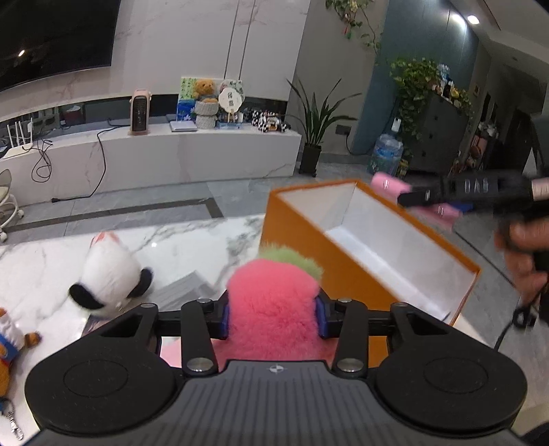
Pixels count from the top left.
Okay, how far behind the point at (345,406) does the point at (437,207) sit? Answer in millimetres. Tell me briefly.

Roughly 148 millimetres farther from the camera.

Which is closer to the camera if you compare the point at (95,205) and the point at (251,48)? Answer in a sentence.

The point at (95,205) is closest.

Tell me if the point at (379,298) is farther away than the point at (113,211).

No.

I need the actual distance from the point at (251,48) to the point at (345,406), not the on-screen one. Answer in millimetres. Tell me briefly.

approx 1742 millimetres

